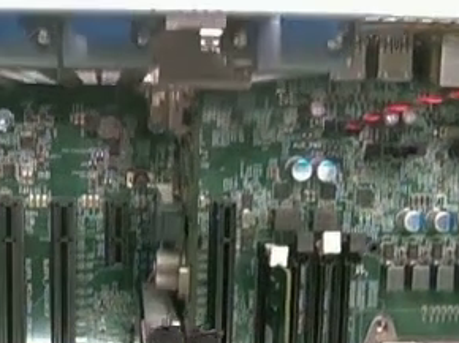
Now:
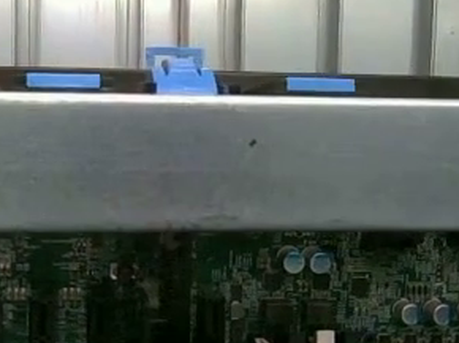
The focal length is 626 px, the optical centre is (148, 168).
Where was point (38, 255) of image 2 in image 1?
[58, 164]
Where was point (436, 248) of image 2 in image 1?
[437, 161]
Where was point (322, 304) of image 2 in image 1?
[328, 212]
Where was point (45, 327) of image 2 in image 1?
[66, 229]
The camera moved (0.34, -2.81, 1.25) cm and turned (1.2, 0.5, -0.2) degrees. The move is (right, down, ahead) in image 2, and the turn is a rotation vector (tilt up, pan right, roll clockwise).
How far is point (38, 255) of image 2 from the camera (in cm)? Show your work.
Same point in image 1: (58, 164)
Lens distortion: small
With the camera's turn undone = (58, 164) rotated by (-1.2, -0.5, 0.2) degrees = (52, 177)
Shift in y = 177 - 255 = -78 px
Pixels from centre = 177 - 168 = 9 px
Depth = (focal length * move down - pixels from centre * move ahead) / shift = (626 * (-2.81) - 9 * 1.25) / (-78) = (-1759.06 - 11.25) / (-78) = -1770.31 / (-78) = 22.7 cm
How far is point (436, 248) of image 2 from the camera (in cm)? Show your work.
Same point in image 1: (437, 161)
Lens distortion: small
With the camera's turn undone = (437, 161) rotated by (-1.2, -0.5, 0.2) degrees = (430, 175)
Shift in y = 175 - 248 = -73 px
Pixels from centre = 175 - 168 = 7 px
Depth = (focal length * move down - pixels from centre * move ahead) / shift = (626 * (-2.81) - 7 * 1.25) / (-73) = (-1759.06 - 8.75) / (-73) = -1767.81 / (-73) = 24.2 cm
